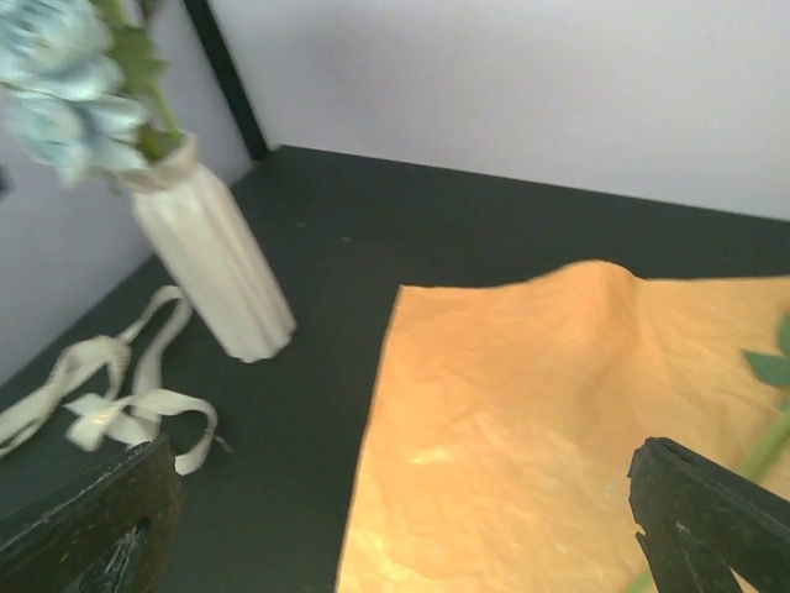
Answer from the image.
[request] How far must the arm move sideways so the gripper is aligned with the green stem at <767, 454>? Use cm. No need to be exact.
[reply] right 28
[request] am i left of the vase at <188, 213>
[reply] no
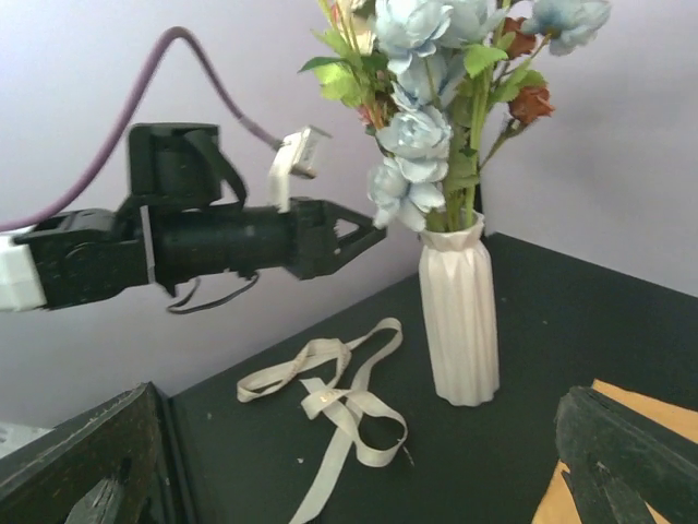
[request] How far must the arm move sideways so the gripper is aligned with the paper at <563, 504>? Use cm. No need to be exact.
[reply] right 20
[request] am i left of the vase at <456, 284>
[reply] yes
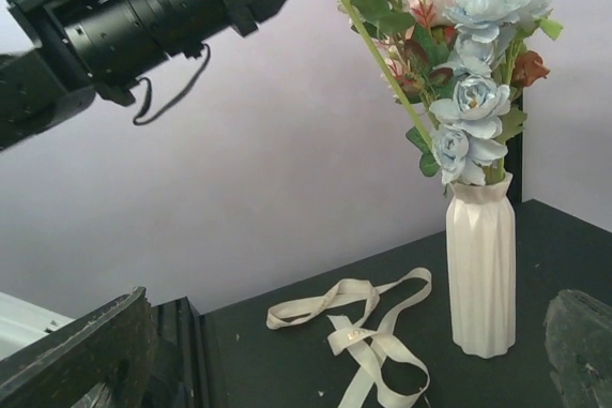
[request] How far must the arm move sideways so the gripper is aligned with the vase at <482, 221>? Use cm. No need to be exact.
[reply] right 15
